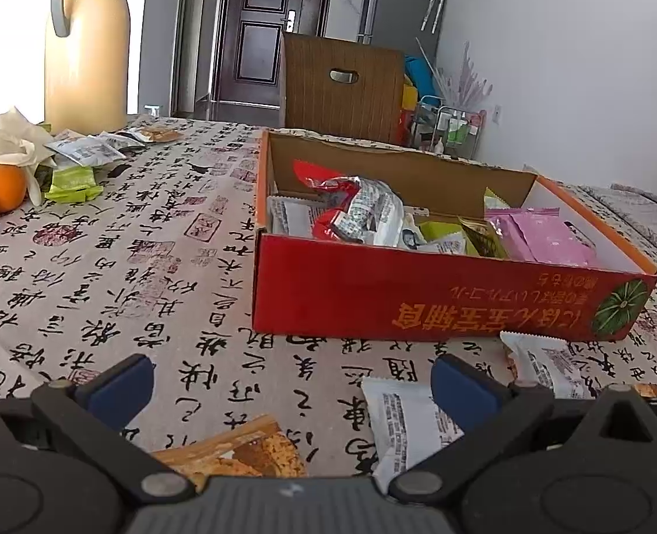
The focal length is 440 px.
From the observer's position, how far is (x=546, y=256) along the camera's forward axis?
29.7 cm

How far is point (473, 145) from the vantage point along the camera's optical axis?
7.132ft

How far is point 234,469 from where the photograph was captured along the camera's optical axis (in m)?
0.16

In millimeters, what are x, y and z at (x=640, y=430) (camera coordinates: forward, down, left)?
(70, 35, -66)

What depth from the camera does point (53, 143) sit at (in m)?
0.39

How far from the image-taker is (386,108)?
1284 millimetres

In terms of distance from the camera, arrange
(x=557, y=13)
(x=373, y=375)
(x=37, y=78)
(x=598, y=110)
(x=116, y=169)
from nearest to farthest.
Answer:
(x=373, y=375)
(x=116, y=169)
(x=598, y=110)
(x=557, y=13)
(x=37, y=78)

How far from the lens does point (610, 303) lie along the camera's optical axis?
0.967 feet

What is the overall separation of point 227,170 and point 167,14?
2967 millimetres

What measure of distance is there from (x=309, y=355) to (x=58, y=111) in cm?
55.4

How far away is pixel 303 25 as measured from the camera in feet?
14.01

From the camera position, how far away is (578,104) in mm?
1301

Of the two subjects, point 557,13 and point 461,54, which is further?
point 461,54

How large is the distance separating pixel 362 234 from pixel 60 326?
0.651 feet

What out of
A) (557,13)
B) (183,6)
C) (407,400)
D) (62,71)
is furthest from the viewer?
(183,6)

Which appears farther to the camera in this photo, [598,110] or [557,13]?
[557,13]

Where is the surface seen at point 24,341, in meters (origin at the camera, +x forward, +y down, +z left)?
(0.213, 0.047, 0.181)

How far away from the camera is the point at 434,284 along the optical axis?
25.8 centimetres

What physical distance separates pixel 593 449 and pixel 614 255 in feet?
1.20

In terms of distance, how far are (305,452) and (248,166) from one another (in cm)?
40.8

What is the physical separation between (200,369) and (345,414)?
8.4cm

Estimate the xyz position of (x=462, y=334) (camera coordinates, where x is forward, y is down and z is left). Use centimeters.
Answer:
(28.8, 4.6, -9.2)

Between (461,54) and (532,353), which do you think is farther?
(461,54)
